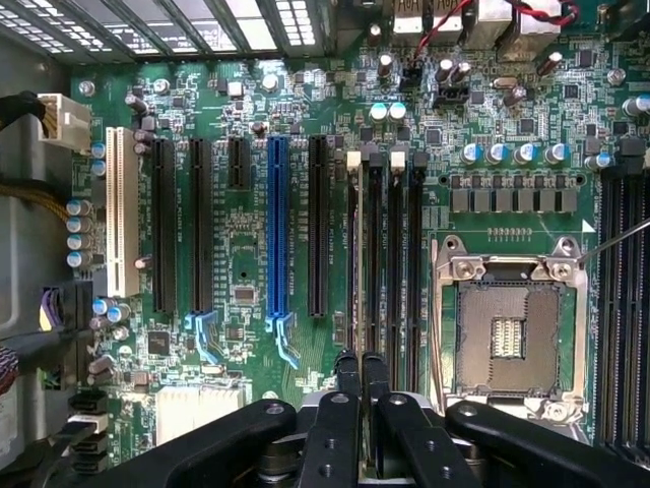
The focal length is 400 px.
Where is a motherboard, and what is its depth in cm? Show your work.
Location: (291, 210)
Edge pixels: (71, 258), (598, 234)
Size in the image = sqrt((598 - 71)**2 + (258 - 234)**2) = 528 px
Real size ~ 27.0 cm
Distance from the camera = focal length * real size / size in the image = 400 * 27.0 / 528 = 20.5 cm
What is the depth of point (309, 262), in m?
0.20
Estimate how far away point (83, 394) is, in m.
0.22
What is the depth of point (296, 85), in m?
0.21
